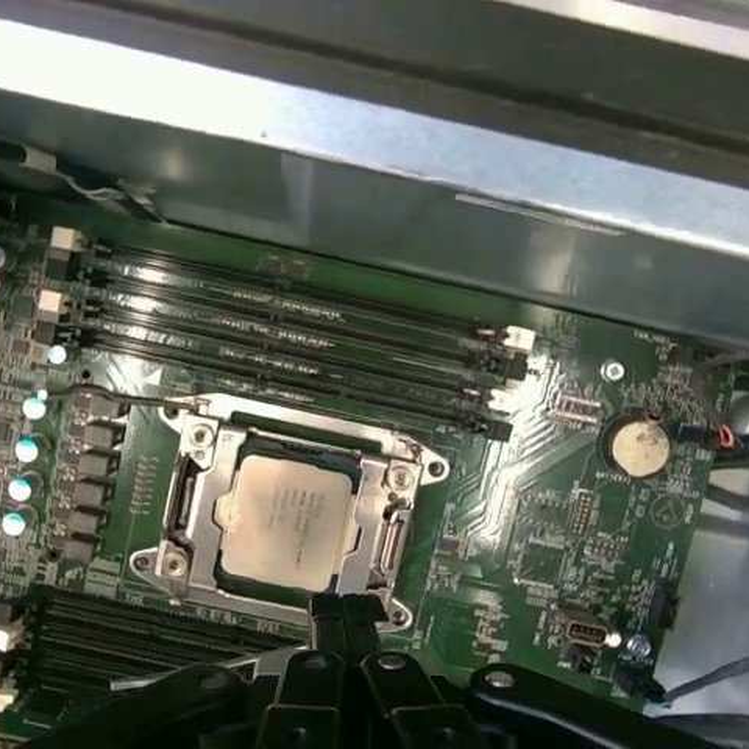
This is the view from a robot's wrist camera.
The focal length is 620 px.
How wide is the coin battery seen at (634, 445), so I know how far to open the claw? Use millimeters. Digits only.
22

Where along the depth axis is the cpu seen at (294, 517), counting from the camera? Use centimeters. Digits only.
21.2

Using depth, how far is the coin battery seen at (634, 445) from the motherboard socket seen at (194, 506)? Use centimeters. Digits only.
15.3

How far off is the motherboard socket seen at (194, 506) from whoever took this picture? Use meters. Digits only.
0.213

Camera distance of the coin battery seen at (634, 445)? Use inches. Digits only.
8.3

